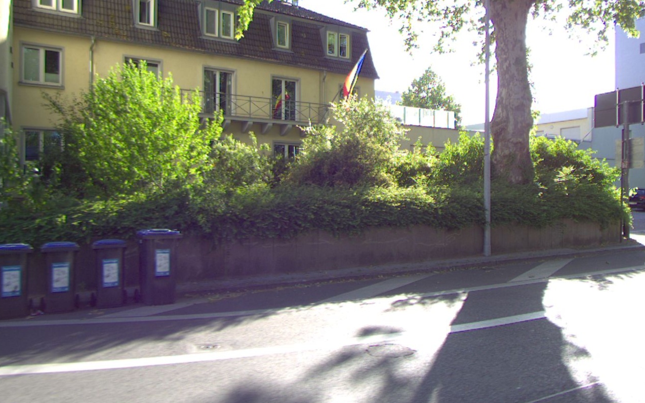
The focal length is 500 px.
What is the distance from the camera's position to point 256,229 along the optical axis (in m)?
9.28

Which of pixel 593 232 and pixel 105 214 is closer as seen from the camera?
pixel 105 214

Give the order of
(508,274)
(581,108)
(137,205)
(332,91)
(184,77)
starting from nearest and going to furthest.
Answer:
1. (137,205)
2. (508,274)
3. (184,77)
4. (332,91)
5. (581,108)

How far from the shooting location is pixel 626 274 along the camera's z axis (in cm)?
965

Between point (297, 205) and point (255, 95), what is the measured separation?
1572 centimetres

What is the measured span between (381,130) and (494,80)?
3.78 m

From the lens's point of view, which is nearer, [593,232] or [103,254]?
[103,254]

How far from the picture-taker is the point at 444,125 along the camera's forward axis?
32135 millimetres

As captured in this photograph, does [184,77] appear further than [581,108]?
No

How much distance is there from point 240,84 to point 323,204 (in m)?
15.6

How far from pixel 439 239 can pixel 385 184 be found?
6.45 feet

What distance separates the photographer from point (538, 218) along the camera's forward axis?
13213 mm

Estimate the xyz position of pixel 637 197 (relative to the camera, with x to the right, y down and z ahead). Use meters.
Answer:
(19.53, -0.23, 31.27)

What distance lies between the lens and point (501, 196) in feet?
42.8

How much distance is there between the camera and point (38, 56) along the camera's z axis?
783 inches

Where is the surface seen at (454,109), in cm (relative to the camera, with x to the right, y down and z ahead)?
(1280, -857, 4821)

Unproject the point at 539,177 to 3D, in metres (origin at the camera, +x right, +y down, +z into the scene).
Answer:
(6.91, -0.73, 15.97)

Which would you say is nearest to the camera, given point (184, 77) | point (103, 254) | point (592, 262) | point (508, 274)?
point (103, 254)

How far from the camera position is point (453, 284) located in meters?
8.83

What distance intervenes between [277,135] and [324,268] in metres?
15.9

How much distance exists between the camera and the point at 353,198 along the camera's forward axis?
10973 millimetres

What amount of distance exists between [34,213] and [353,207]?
590 cm

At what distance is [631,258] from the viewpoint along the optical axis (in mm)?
11894
